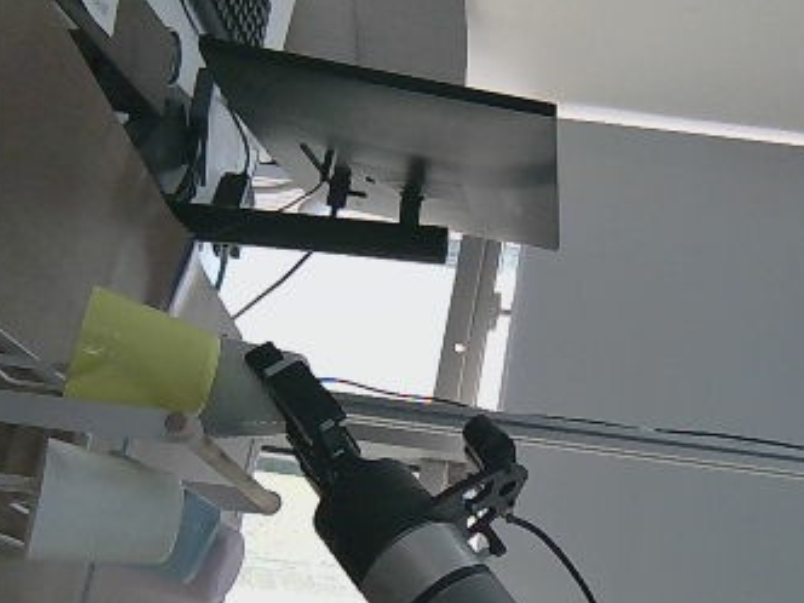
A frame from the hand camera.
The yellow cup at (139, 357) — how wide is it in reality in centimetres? 8.3 cm.
